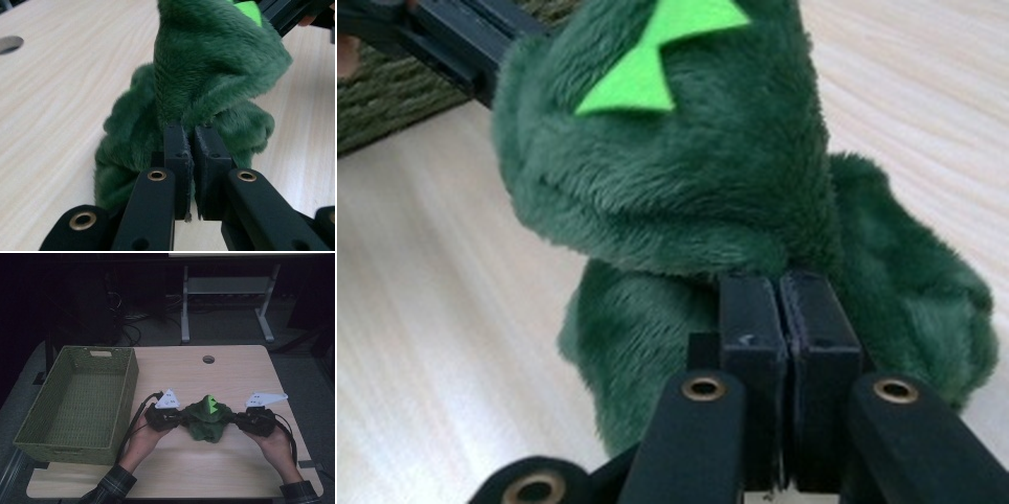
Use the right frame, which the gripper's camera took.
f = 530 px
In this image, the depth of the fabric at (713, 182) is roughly 9 cm.
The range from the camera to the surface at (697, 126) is 9 cm.
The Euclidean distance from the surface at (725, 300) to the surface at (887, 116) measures 24 cm.
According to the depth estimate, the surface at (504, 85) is 12 cm from the camera.
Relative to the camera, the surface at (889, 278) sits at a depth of 14 cm.
